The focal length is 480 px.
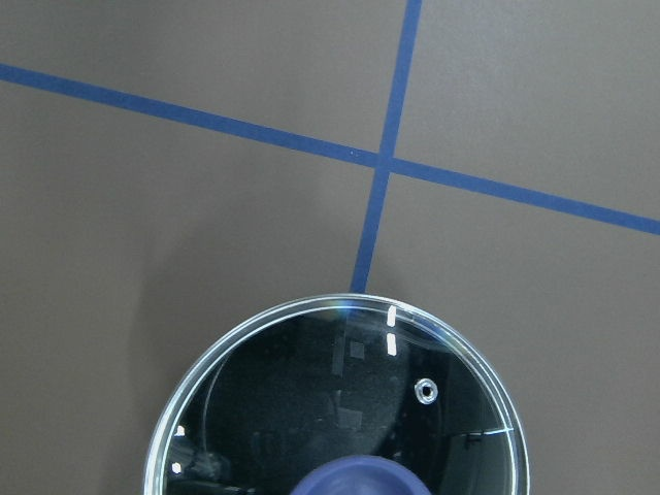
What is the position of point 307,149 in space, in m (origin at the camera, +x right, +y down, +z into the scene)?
(-0.014, -0.065, 0.310)

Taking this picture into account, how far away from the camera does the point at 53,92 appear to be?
11.58 inches

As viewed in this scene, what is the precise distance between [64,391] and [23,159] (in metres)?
0.14

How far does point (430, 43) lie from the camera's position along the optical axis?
0.32 m

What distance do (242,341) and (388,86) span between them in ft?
0.62

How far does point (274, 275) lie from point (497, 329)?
0.15 meters

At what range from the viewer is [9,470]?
0.932 ft

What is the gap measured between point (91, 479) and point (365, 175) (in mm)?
253

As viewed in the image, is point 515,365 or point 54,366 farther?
point 515,365

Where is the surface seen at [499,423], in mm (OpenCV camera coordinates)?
(88, 90, 247)

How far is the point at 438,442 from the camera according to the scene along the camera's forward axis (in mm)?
258

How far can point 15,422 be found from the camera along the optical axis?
285mm

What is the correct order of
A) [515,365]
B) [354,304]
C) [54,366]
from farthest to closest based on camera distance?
[515,365] → [54,366] → [354,304]

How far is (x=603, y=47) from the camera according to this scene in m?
0.34

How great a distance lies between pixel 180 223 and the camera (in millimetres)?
300

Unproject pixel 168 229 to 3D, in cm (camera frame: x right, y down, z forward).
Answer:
(-10.1, -1.3, 29.9)

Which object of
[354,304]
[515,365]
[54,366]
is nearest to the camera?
[354,304]

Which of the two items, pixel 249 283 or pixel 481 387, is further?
pixel 249 283

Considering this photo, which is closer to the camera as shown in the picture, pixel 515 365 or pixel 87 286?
pixel 87 286

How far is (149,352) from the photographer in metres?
0.29

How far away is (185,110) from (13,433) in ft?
0.73

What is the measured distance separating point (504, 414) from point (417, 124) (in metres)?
0.19

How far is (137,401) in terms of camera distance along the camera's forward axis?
29.3 centimetres
